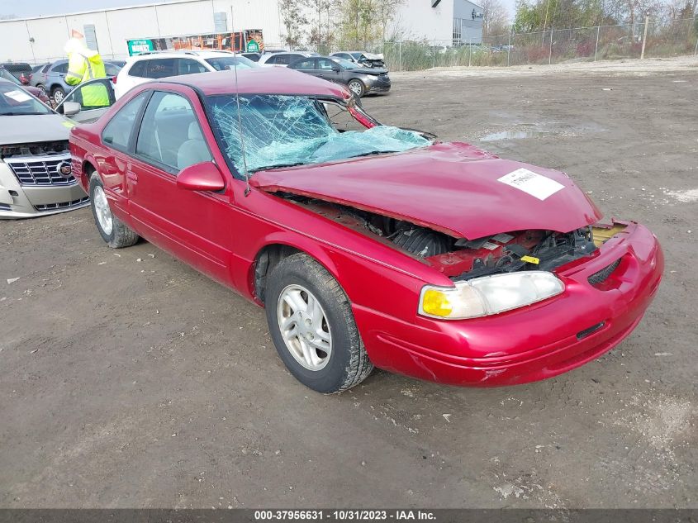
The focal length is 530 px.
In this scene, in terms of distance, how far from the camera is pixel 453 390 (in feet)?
9.29

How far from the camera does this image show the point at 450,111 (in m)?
12.9

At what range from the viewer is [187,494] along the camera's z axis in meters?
2.19

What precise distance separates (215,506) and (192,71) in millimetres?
10332

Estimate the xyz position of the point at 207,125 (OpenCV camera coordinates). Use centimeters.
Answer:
(-86, -83, 323)

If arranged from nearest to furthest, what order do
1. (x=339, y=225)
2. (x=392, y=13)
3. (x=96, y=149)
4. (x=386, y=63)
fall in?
(x=339, y=225) < (x=96, y=149) < (x=386, y=63) < (x=392, y=13)

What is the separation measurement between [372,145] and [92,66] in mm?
9401

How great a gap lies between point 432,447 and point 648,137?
874 cm

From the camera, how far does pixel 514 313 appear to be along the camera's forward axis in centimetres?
220

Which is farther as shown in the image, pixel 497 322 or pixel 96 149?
pixel 96 149

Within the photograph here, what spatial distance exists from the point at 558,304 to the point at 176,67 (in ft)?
34.4

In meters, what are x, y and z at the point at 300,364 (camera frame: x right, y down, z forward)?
(-0.26, 0.55, 2.84)

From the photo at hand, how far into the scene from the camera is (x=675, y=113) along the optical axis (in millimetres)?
11484

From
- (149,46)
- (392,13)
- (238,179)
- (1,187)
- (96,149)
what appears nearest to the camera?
(238,179)

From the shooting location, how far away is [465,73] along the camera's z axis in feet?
92.4

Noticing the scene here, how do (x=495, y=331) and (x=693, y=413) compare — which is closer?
(x=495, y=331)

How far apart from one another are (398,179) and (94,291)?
276cm

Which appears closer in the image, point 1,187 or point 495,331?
point 495,331

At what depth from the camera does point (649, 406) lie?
104 inches

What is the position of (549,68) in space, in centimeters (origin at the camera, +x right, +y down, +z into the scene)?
(1092, -1051, 2881)

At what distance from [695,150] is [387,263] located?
7.89 m

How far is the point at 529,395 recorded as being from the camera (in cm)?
276

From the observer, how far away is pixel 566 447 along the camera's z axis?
2385 millimetres
